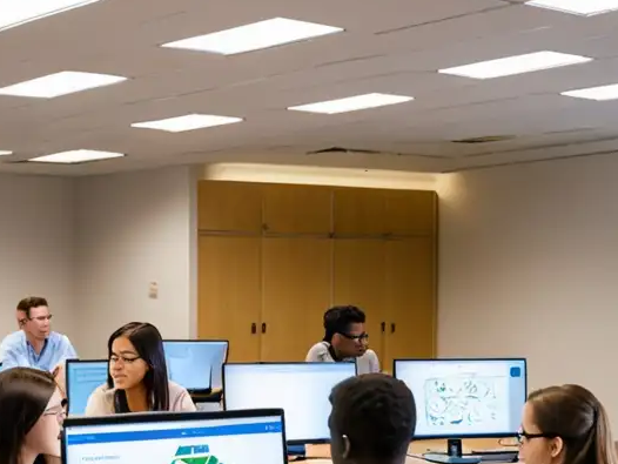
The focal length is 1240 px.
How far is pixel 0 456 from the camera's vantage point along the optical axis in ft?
9.79

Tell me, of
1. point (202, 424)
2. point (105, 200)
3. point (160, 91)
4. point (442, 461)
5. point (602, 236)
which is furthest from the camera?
point (105, 200)

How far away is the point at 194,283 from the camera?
406 inches

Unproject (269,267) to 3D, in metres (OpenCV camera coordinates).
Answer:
(-0.34, 0.30, 10.62)

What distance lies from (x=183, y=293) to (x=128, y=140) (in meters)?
1.88

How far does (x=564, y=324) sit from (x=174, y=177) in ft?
11.4

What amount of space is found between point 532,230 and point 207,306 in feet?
9.01

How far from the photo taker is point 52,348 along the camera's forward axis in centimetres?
758

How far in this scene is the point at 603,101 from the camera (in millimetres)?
7161

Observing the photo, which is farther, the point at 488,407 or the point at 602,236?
the point at 602,236

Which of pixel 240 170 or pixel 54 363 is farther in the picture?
pixel 240 170

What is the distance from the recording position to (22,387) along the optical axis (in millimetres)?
3033

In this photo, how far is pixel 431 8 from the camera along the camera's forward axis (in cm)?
478

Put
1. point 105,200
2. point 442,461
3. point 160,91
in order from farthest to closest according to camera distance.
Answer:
point 105,200 → point 160,91 → point 442,461

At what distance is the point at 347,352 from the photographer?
6604 mm

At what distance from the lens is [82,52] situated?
18.3ft

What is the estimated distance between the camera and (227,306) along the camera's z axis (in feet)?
34.2

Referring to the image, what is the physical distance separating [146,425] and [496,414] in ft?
9.74

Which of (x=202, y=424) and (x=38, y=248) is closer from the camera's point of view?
(x=202, y=424)

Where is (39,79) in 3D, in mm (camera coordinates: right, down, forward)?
(-1389, -785, 6395)

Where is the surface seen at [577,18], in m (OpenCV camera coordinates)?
(1.05, -0.84, 4.96)

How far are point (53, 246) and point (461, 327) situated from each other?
401cm

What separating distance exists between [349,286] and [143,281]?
1819 mm
